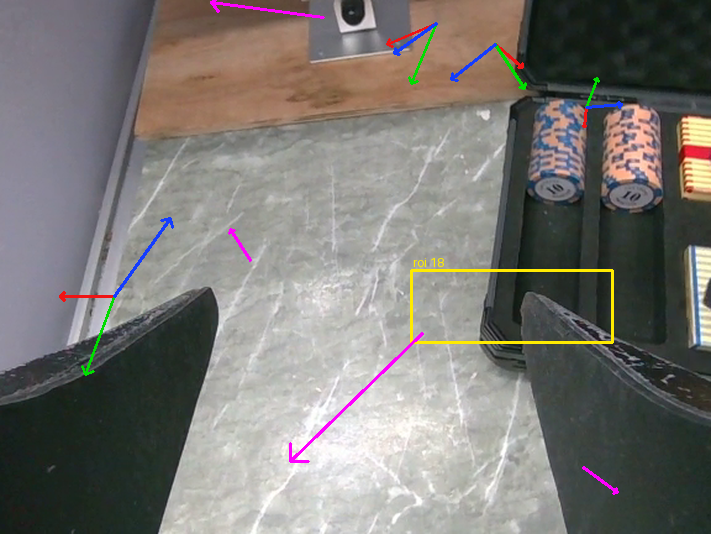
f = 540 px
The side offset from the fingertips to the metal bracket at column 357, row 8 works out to 0.026 m left.
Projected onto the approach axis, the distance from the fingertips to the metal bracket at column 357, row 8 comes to 0.388 m.
